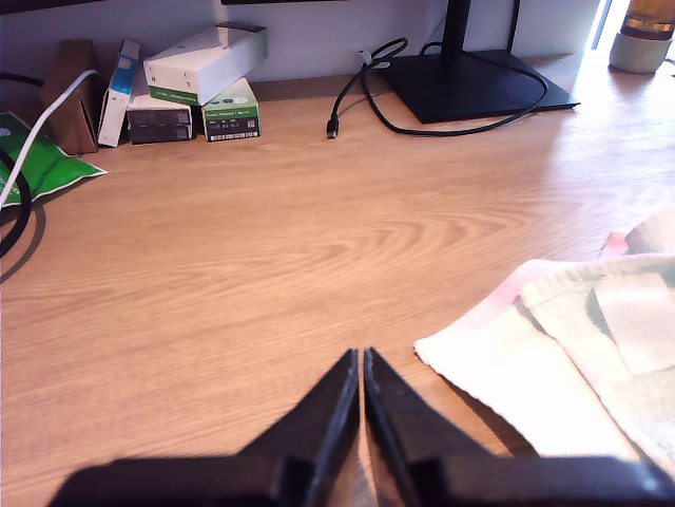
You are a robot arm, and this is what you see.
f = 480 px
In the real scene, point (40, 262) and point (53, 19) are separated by 12.7 in, point to point.
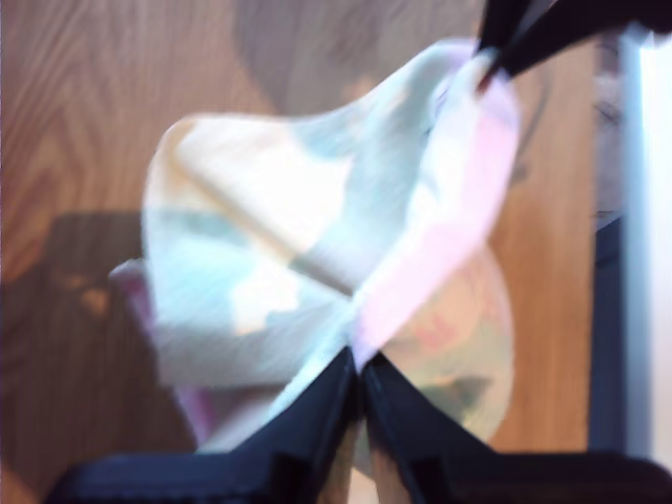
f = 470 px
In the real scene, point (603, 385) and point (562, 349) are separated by 1.4 in, point to point.
